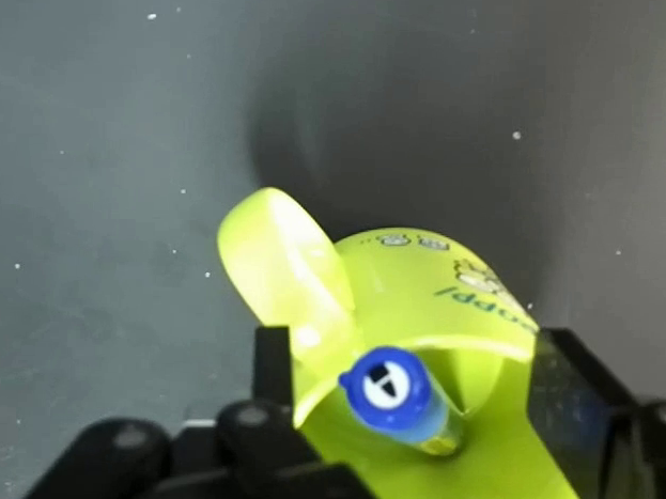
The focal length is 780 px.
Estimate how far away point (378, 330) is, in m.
0.180
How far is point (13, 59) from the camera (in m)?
0.245
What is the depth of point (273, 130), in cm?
25.2
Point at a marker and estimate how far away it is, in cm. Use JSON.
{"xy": [403, 408], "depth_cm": 15.7}
